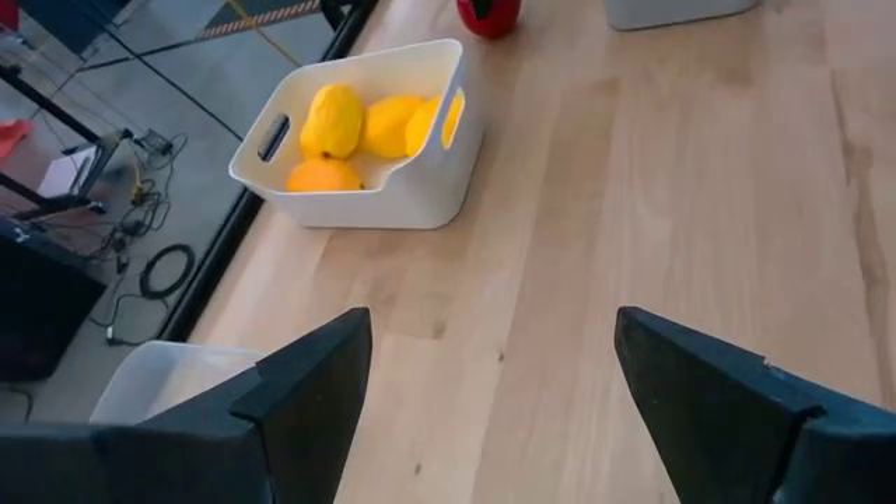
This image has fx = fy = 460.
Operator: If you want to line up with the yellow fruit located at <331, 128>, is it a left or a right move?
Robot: left
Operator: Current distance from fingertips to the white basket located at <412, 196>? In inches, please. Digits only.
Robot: 9.3
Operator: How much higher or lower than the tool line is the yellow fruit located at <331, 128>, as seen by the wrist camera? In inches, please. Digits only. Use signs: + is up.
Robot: 1.0
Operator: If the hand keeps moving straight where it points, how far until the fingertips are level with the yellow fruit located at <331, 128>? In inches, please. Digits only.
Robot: 11.9
